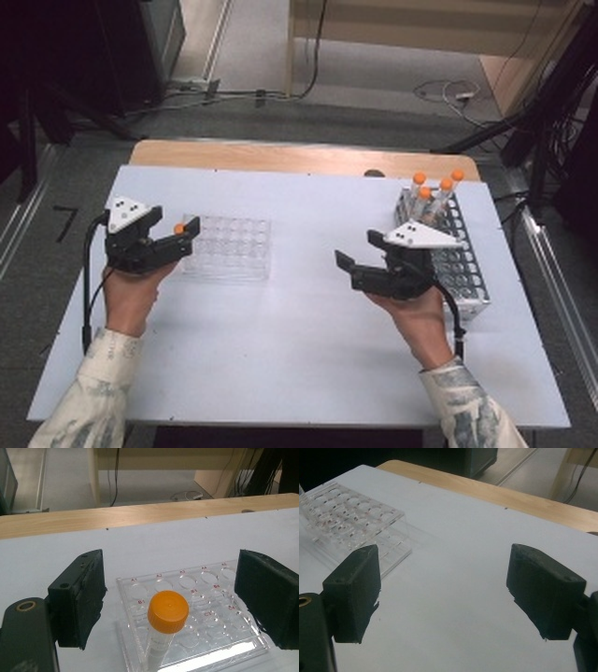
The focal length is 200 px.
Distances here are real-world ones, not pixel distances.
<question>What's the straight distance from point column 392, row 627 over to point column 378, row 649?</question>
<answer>2.6cm</answer>
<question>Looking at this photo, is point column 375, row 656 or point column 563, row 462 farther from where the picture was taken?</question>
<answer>point column 563, row 462</answer>
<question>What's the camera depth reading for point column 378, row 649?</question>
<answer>20.7cm</answer>
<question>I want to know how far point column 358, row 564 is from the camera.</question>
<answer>7.7cm</answer>
